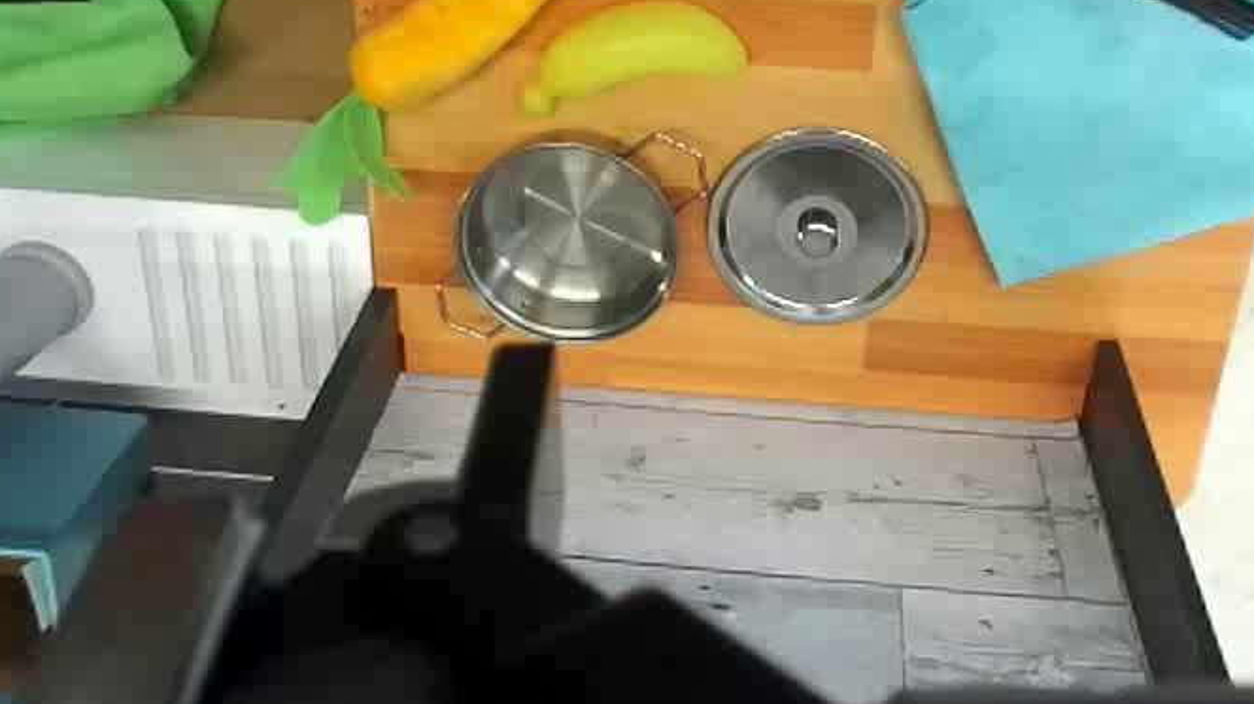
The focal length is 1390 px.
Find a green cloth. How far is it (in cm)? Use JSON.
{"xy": [6, 16], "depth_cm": 66.9}
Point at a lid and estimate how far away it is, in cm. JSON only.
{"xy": [814, 227], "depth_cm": 61.0}
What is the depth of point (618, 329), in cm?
61.6
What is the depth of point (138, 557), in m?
0.107
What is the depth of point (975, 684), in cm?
50.0
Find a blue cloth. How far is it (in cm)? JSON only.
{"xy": [1132, 102], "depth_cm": 55.7}
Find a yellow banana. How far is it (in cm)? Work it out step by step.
Position in the image: (639, 48)
Opposite edges: (533, 71), (731, 29)
Span in the image = sqrt((731 - 533)**2 + (71 - 29)**2) = 202 px
Real span ~ 8.4 cm
Depth = focal length * real span / span in the image = 1390 * 8.4 / 202 = 57.8 cm
